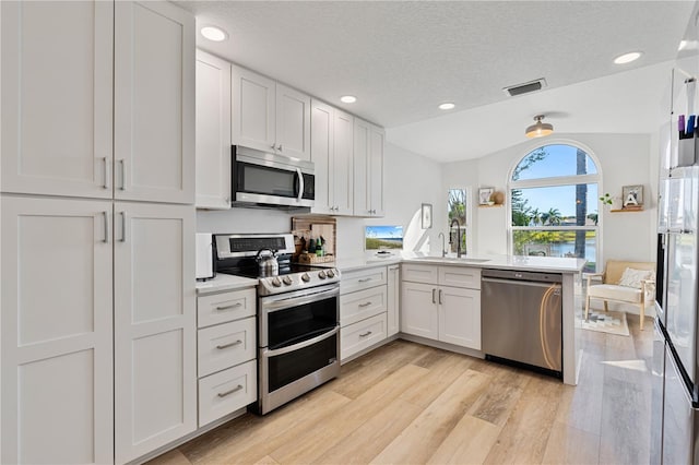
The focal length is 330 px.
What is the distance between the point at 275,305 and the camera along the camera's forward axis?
2184mm

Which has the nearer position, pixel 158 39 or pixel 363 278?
pixel 158 39

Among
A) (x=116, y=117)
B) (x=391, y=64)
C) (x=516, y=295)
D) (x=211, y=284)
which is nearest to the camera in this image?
(x=116, y=117)

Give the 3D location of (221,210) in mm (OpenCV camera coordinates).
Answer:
(-988, -172, 2564)

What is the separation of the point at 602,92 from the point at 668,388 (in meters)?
3.50

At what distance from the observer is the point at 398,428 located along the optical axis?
2.06 m

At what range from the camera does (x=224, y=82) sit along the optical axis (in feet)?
7.54

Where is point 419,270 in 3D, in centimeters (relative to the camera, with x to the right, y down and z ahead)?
(73, 39, 347)

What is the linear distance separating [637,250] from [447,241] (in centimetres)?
290

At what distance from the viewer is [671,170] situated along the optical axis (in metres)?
1.38

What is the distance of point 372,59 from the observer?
7.60 feet

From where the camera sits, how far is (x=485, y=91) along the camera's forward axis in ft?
9.31

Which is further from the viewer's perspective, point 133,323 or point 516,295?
point 516,295

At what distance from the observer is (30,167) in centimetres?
133

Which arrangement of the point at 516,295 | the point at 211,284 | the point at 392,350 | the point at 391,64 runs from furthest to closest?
the point at 392,350 > the point at 516,295 > the point at 391,64 > the point at 211,284

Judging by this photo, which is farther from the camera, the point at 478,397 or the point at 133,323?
the point at 478,397

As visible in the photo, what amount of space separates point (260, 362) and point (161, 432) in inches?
24.1

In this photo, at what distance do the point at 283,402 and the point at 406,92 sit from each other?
8.59 feet

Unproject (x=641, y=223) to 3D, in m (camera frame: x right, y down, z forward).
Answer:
(4.28, -0.14, 4.88)

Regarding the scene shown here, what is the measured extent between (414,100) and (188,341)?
2649 mm

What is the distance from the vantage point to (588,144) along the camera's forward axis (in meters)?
5.34

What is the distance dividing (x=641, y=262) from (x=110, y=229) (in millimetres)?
6217

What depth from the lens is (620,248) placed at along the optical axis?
5043mm
